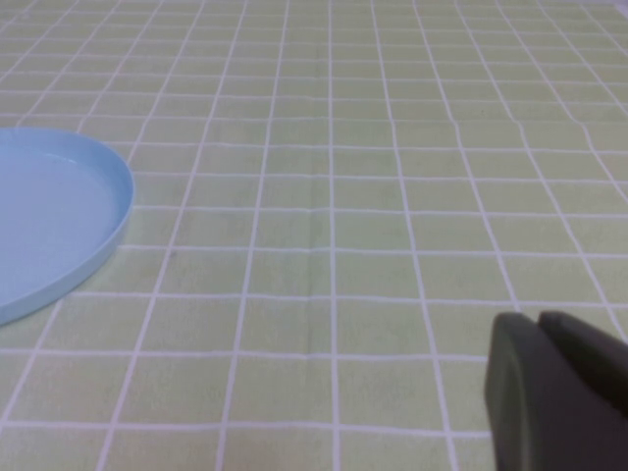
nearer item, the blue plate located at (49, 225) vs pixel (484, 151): The blue plate located at (49, 225).
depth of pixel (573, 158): 44.9 cm.
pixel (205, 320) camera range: 31.8 cm.
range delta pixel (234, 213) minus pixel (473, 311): 6.6 cm.
